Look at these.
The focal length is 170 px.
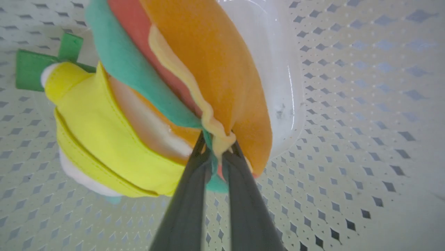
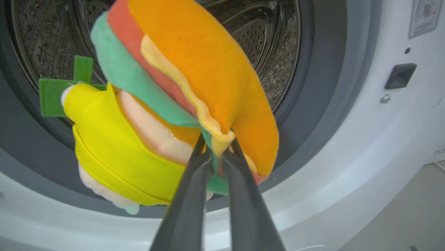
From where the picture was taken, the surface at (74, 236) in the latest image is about 21.6 cm away.
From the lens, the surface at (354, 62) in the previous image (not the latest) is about 10.8 cm away.
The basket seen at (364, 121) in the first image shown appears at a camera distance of 11.6 cm.
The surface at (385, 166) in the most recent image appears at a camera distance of 17.9 cm.
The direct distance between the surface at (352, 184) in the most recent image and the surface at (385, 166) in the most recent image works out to 4.1 cm.
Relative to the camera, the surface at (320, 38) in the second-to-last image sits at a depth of 12.6 cm.
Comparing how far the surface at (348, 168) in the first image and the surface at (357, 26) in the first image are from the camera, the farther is the surface at (348, 168) in the first image.
